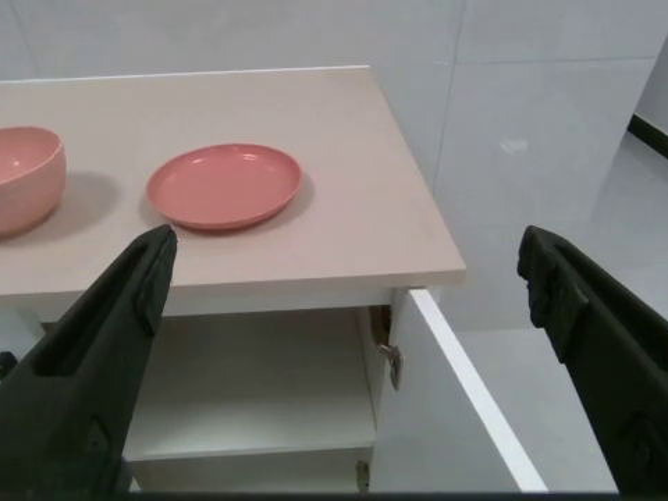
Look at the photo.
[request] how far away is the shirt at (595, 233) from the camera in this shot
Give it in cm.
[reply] No shirt in this image.
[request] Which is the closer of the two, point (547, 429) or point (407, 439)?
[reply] point (407, 439)
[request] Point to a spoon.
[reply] No spoon visible.
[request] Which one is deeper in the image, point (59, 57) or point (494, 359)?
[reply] point (494, 359)
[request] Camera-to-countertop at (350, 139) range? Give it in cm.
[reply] 60.6
